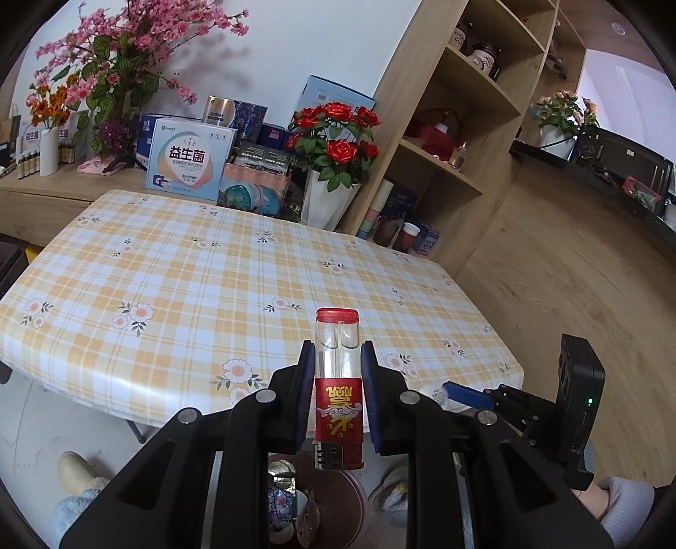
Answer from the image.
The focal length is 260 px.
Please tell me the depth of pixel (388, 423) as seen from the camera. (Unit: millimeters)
72 millimeters or so.
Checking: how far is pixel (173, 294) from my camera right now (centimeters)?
Around 35.9 centimeters.
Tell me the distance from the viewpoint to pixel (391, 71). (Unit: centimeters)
Estimated at 75.0 centimeters.
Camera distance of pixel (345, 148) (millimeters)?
About 625 millimeters.
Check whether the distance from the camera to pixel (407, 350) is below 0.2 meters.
No
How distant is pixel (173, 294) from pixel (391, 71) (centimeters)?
approx 103.8 centimeters
